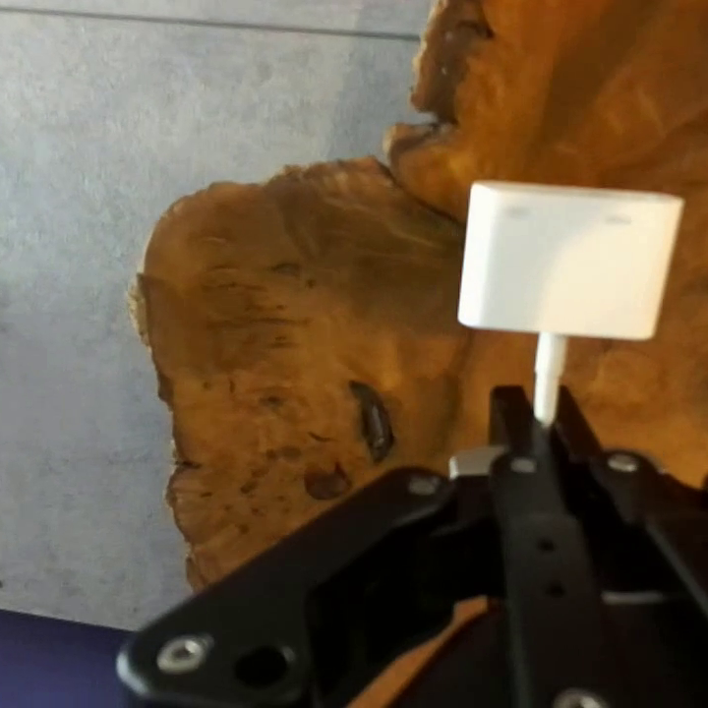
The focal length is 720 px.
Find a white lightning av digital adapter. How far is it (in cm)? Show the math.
Location: (567, 260)
Edge pixels: (460, 295), (658, 317)
Size in pixels = √((658 - 460)² + (317 - 295)²) = 199 px
Real size ≈ 3.7 cm
Distance = focal length · real size / size in pixels = 720 · 3.7 / 199 = 13.4 cm
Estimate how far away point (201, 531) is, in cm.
20.9
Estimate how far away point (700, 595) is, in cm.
8.8
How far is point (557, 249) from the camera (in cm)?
13.0
